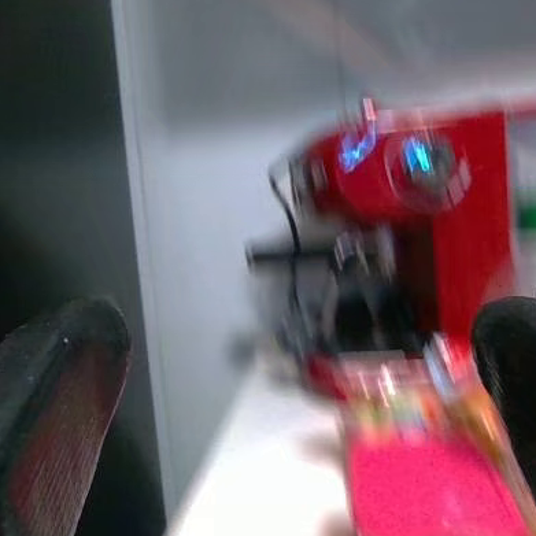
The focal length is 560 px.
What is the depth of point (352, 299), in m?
0.641
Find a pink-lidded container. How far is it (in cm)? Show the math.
Pixel: (436, 510)
Opposite edges: (351, 512), (520, 512)
Apparent span = 520 - 351 = 169 px
Physical span ≈ 6.2 cm
Distance from the camera = focal length × physical span / apparent span = 560 × 6.2 / 169 = 20.5 cm
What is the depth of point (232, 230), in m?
0.785
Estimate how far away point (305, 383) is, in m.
0.594
